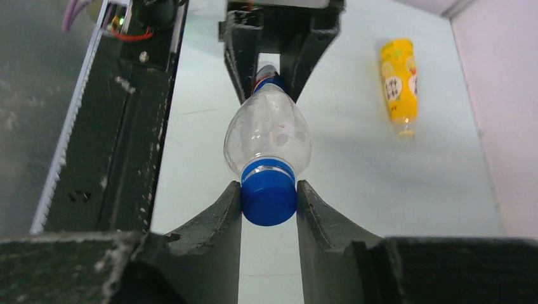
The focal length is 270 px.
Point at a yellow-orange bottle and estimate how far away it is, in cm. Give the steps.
Position in the image: (398, 66)
Edges: (394, 40), (408, 139)
Span in the image = √((408 - 394)² + (139 - 40)²) = 100 px
Real span ≈ 21.0 cm
Depth = focal length × real span / span in the image = 270 × 21.0 / 100 = 56.7 cm
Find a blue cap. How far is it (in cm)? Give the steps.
Position in the image: (268, 188)
Edges: (269, 159), (269, 225)
Span in the image = 225 - 159 = 66 px
Real span ≈ 3.5 cm
Depth = focal length × real span / span in the image = 270 × 3.5 / 66 = 14.3 cm
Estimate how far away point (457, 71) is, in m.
0.701
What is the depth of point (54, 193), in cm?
35.0
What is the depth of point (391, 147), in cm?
55.1
